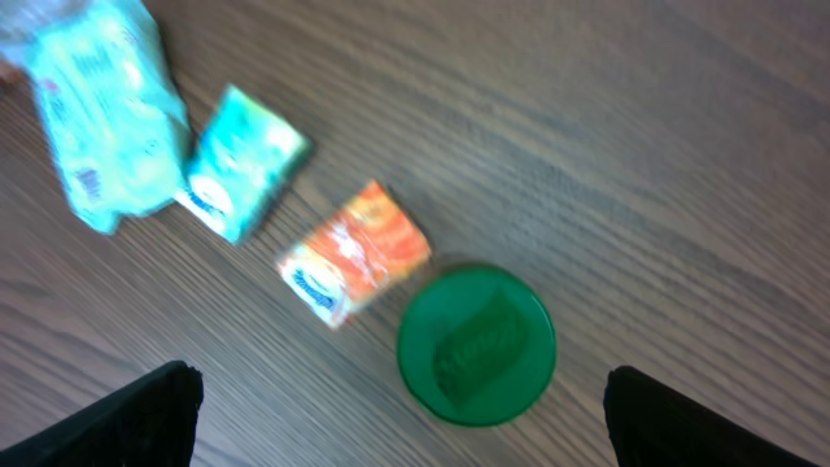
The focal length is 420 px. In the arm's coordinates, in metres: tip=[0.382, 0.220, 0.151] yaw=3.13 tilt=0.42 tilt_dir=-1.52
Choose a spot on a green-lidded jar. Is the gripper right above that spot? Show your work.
Green-lidded jar: pixel (476, 336)
Spot straight below the gripper: (417, 315)
Gap right in the image ≈ 0.024 m
Gap up in the image ≈ -0.009 m
Image right, in the arm's axes = (cos(yaw), sin(yaw)) = (cos(3.13), sin(3.13)) = (-1.000, 0.012)
Image up, in the arm's axes = (-sin(yaw), cos(yaw)) = (-0.012, -1.000)
Move = gap right × image right + gap up × image up = 0.024 × (-1.000, 0.012) + (-0.009) × (-0.012, -1.000) = (-0.024, 0.009) m
Target = tip + move = (0.382, 0.220) + (-0.024, 0.009) = (0.358, 0.229) m
Length of the move = √((-0.024)² + 0.009²) = 0.026 m
Lined up (within 0.02 m)? 0.026 ≥ 0.02, so no
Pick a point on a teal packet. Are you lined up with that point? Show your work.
Teal packet: pixel (252, 149)
Spot straight below the gripper: (417, 315)
Gap right in the image ≈ -0.092 m
Gap up in the image ≈ 0.077 m
Image right, in the arm's axes = (cos(yaw), sin(yaw)) = (cos(3.13), sin(3.13)) = (-1.000, 0.012)
Image up, in the arm's axes = (-sin(yaw), cos(yaw)) = (-0.012, -1.000)
Move = gap right × image right + gap up × image up = -0.092 × (-1.000, 0.012) + 0.077 × (-0.012, -1.000) = (0.091, -0.078) m
Target = tip + move = (0.382, 0.220) + (0.091, -0.078) = (0.473, 0.142) m
Length of the move = √(0.091² + (-0.078)²) = 0.120 m
Lined up (within 0.02 m)? 0.120 ≥ 0.02, so no
